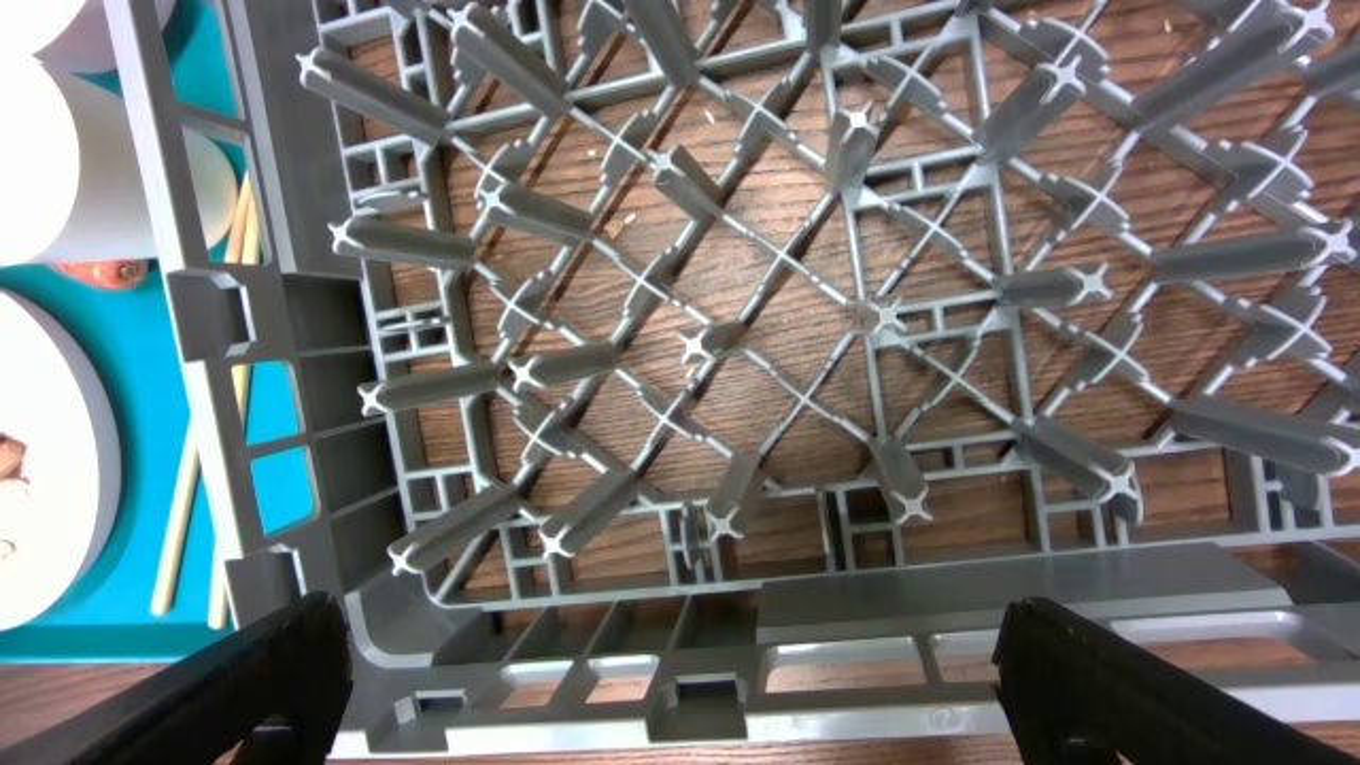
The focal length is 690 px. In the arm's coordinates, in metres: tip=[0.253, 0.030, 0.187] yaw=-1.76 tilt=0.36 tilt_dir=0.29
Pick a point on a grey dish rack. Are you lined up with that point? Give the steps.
Grey dish rack: pixel (672, 657)
Spot straight below the gripper: (757, 415)
Offset right in the image ≈ -0.024 m
Offset up in the image ≈ -0.078 m
Image right, in the arm's axes = (cos(yaw), sin(yaw)) = (cos(-1.76), sin(-1.76)) = (-0.188, -0.982)
Image up, in the arm's axes = (-sin(yaw), cos(yaw)) = (0.982, -0.188)
Move = offset right × image right + offset up × image up = -0.024 × (-0.188, -0.982) + (-0.078) × (0.982, -0.188) = (-0.072, 0.038) m
New position = tip + move = (0.253, 0.030) + (-0.072, 0.038) = (0.181, 0.068) m
Distance to move = √((-0.072)² + 0.038²) = 0.081 m
Lined up (within 0.02 m)? 0.081 ≥ 0.02, so no
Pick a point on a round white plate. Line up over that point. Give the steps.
Round white plate: pixel (58, 511)
Spot straight below the gripper: (757, 415)
Offset right in the image ≈ -0.359 m
Offset up in the image ≈ -0.064 m
Image right, in the arm's axes = (cos(yaw), sin(yaw)) = (cos(-1.76), sin(-1.76)) = (-0.188, -0.982)
Image up, in the arm's axes = (-sin(yaw), cos(yaw)) = (0.982, -0.188)
Move = offset right × image right + offset up × image up = -0.359 × (-0.188, -0.982) + (-0.064) × (0.982, -0.188) = (0.005, 0.365) m
New position = tip + move = (0.253, 0.030) + (0.005, 0.365) = (0.258, 0.395) m
Distance to move = √(0.005² + 0.365²) = 0.365 m
Lined up already (within 0.02 m)? 0.365 ≥ 0.02, so no
